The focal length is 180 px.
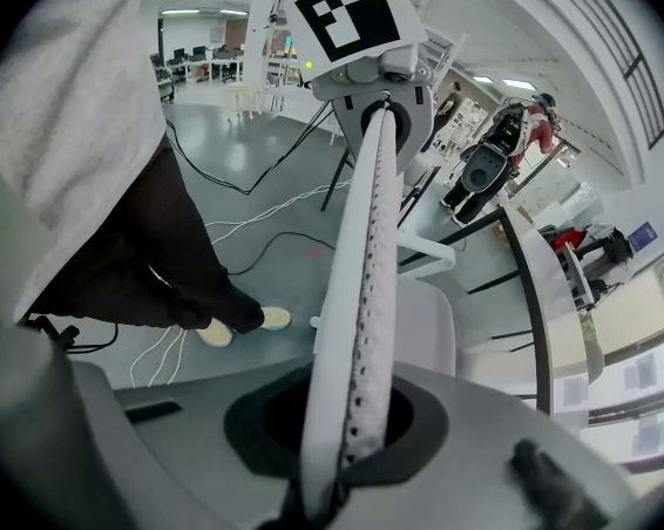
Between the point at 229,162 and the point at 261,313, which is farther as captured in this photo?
the point at 229,162

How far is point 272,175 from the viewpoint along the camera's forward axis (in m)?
1.340

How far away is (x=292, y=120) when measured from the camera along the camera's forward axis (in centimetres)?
199.9

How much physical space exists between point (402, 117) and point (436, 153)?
5585 millimetres

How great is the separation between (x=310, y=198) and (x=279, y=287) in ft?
2.429

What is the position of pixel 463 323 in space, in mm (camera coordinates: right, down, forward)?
(994, 440, 1105)

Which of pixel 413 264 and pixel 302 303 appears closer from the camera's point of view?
pixel 302 303

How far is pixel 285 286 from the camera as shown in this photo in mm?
950

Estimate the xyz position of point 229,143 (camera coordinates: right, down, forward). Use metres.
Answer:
(-1.032, -1.206, 1.444)

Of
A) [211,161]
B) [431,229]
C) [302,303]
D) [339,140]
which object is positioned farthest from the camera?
[339,140]

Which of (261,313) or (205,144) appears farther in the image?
(205,144)

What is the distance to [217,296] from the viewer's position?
468 millimetres

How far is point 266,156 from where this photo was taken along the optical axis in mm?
1455

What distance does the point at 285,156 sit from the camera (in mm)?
1489

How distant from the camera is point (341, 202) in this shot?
138.0 cm

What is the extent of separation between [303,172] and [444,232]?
1.523m

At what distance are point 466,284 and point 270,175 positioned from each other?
6.252 ft

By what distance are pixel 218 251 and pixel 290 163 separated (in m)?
1.030

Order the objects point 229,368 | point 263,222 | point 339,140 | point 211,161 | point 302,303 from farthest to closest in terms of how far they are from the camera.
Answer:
point 339,140 → point 211,161 → point 263,222 → point 302,303 → point 229,368

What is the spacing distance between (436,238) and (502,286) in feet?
3.214

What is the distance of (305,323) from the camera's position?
2.891ft

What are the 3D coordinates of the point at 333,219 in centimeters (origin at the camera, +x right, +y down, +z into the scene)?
(1.2, -32.8, 126.5)

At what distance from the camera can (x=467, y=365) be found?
941 mm
